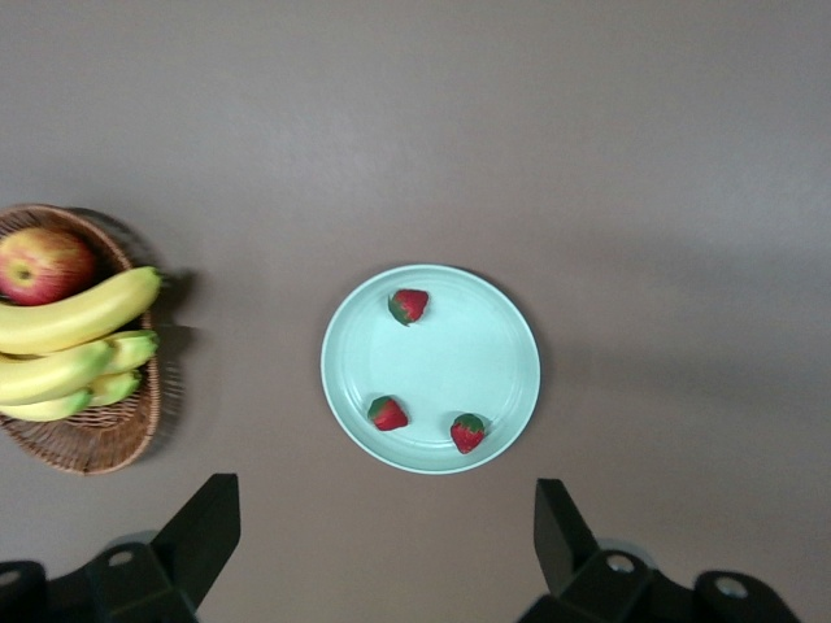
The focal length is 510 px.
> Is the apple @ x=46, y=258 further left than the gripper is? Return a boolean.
True
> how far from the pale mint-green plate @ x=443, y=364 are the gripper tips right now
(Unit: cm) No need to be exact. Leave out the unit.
31
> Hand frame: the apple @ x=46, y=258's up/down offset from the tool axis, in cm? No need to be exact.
up 9
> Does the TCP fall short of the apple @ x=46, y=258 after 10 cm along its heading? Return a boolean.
True
